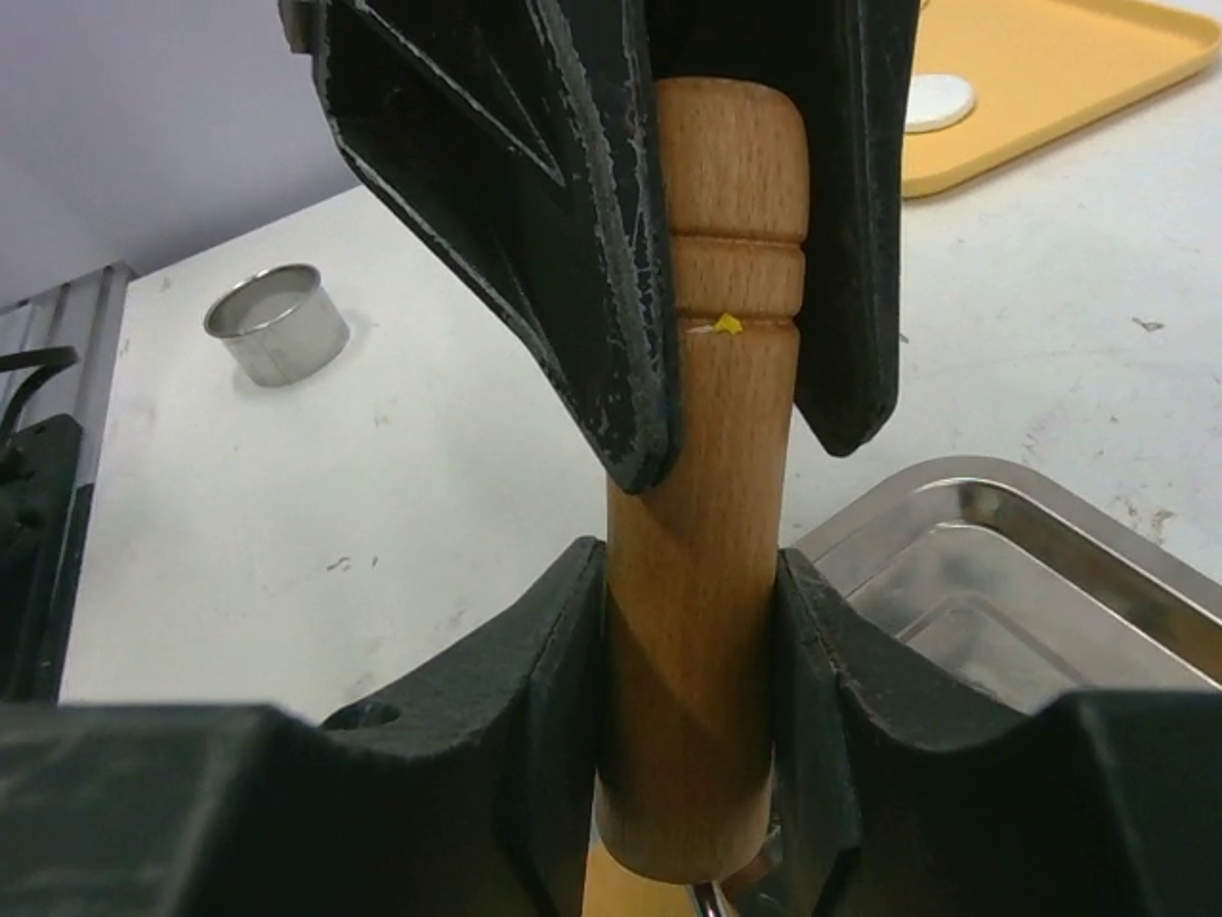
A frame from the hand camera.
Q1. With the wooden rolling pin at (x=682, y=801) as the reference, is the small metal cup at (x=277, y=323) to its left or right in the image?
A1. left

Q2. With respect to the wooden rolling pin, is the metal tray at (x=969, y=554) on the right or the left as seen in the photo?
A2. right

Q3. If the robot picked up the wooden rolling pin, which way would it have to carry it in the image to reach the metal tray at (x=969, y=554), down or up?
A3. up

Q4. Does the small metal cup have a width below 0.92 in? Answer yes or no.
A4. No.

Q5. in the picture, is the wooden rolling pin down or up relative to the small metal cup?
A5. down

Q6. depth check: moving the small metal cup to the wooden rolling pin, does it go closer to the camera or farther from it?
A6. closer

